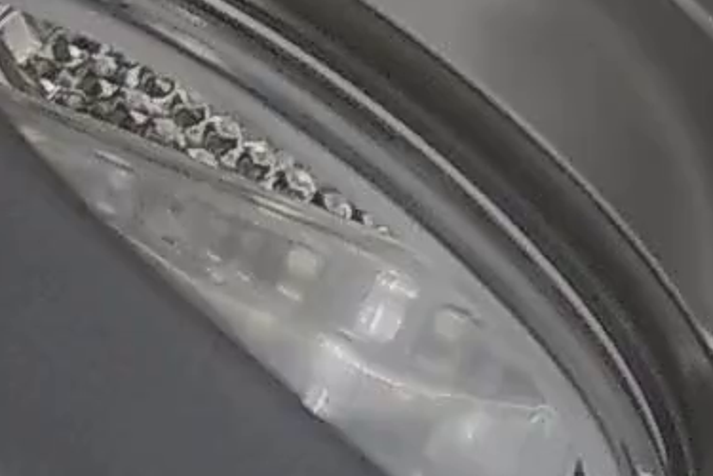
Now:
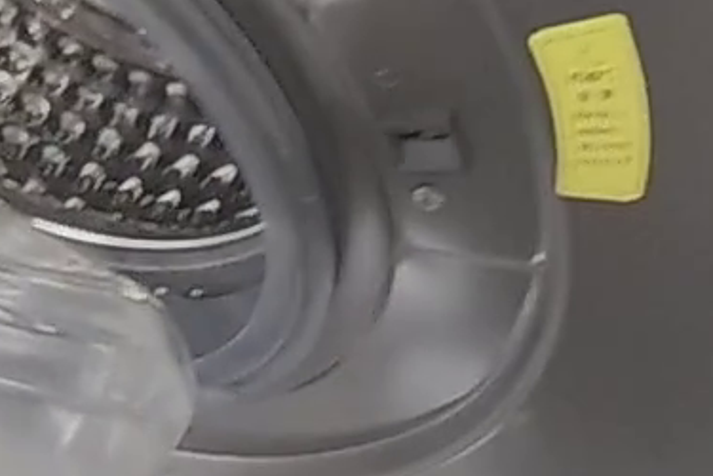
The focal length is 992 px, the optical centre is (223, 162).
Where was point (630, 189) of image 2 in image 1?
out of view
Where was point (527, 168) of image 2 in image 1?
out of view
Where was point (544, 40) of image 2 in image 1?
out of view
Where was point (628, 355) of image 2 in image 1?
out of view
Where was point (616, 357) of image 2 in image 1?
out of view
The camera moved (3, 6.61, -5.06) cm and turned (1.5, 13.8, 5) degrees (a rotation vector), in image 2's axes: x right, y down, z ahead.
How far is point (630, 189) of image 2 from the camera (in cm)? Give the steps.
In image 1: out of view, so can't triangulate
Depth by eye ≈ 21.8 cm
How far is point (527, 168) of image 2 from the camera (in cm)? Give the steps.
In image 1: out of view, so can't triangulate
Depth by eye ≈ 22.8 cm
